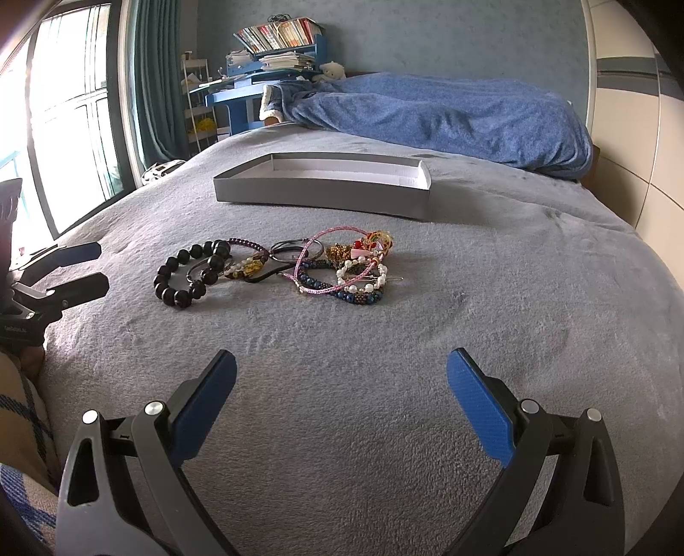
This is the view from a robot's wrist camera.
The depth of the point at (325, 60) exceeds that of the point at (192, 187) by 894 mm.
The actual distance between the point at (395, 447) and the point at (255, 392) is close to 78 mm.
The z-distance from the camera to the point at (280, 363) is 145 mm.
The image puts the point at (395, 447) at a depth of 105 mm.
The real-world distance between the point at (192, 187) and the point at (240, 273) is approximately 347 mm.
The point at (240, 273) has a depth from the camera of 210 mm.
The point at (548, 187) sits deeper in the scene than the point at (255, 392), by 402 mm.
